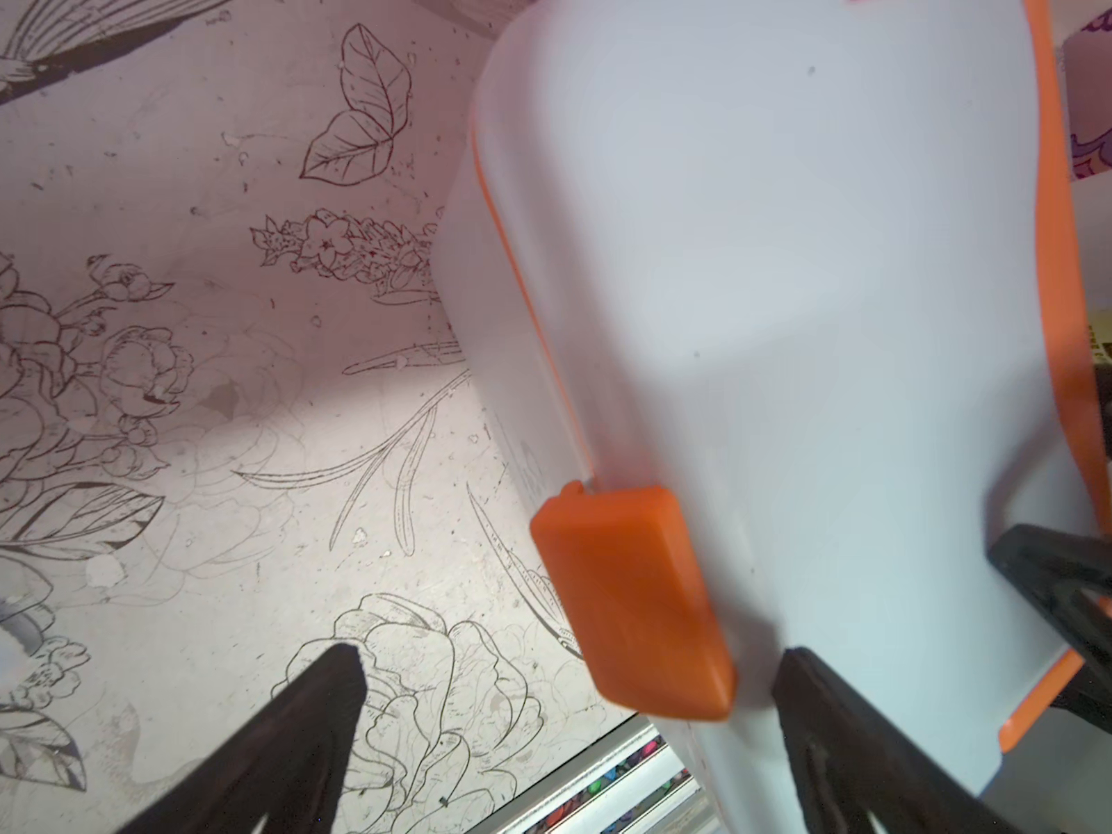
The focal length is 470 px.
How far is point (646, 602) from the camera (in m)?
0.089
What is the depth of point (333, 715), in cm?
7.8
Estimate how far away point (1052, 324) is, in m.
0.128
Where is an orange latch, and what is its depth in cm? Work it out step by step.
Pixel: (630, 598)
Edges: (595, 494), (678, 718)
Size in the image = √((678 − 595)² + (718 − 494)²) = 239 px
True size ≈ 4.8 cm
Distance = focal length × true size ÷ size in the image = 470 × 4.8 ÷ 239 = 9.4 cm
